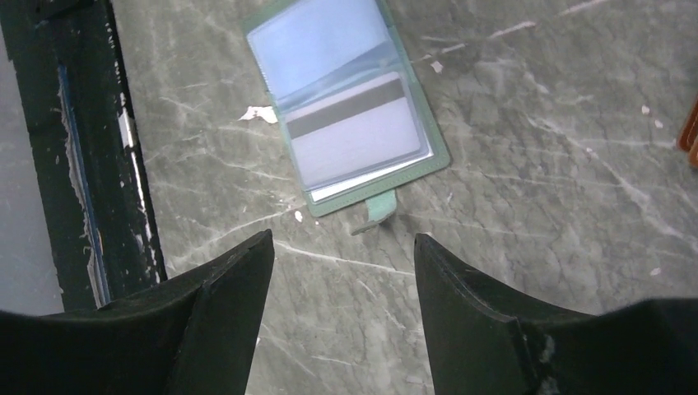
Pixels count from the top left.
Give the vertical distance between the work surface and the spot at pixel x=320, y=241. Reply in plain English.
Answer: Its height is 0.0 centimeters.
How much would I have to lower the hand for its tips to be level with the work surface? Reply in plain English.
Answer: The drop is 10.2 centimeters.
